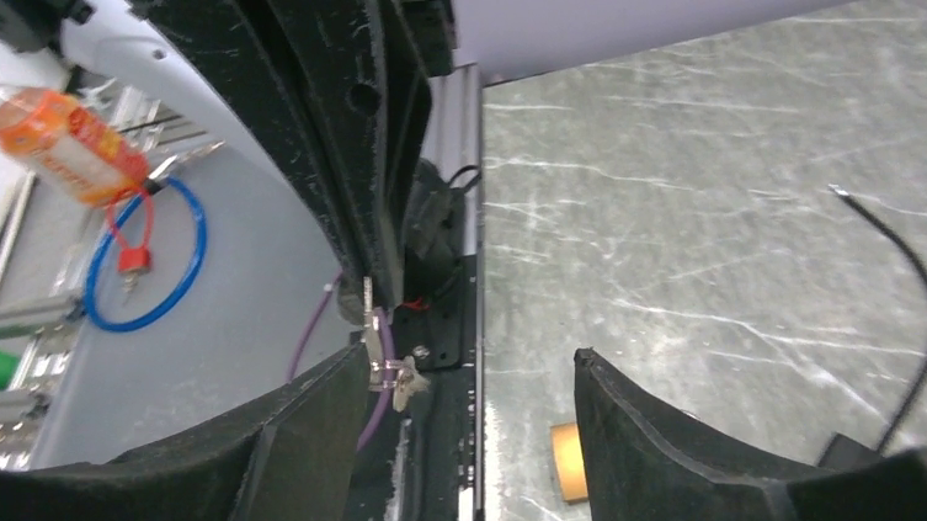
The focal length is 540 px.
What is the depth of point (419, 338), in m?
0.498
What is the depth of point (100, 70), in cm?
31.8
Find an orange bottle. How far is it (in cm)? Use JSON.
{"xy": [46, 129], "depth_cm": 61.6}
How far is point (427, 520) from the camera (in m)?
0.425
